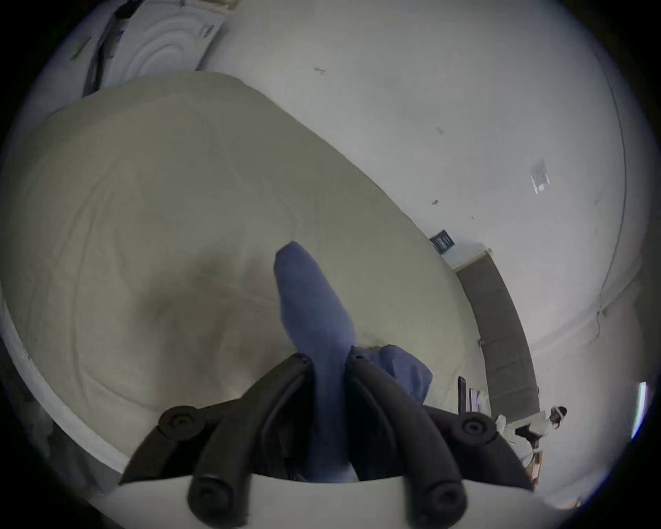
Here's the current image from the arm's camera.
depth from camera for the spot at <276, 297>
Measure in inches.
10.5 inches.
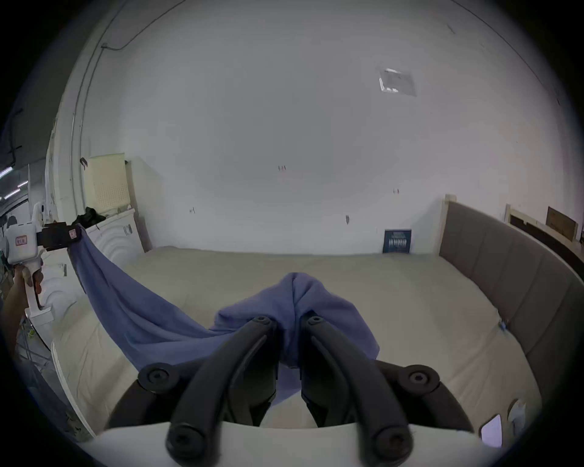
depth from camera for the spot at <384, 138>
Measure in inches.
28.3 inches.
